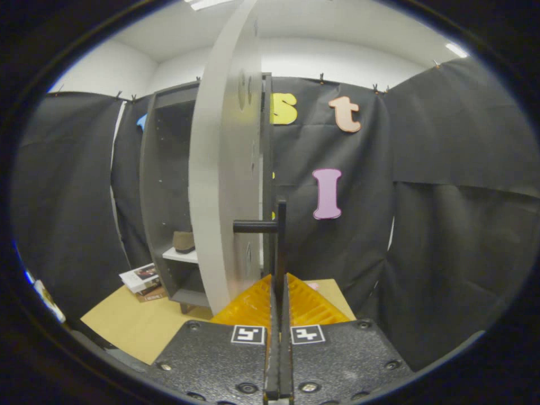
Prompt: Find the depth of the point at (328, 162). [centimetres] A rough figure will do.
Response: Approx. 103 cm.

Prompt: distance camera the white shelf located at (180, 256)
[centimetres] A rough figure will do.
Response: Approx. 52 cm.

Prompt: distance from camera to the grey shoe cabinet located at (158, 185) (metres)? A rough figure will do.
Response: Approx. 0.56 m.

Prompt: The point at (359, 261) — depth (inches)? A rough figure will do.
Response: Approx. 43 in.

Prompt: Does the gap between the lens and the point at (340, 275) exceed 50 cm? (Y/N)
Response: Y.

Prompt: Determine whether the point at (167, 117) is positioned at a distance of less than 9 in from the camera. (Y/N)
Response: N.

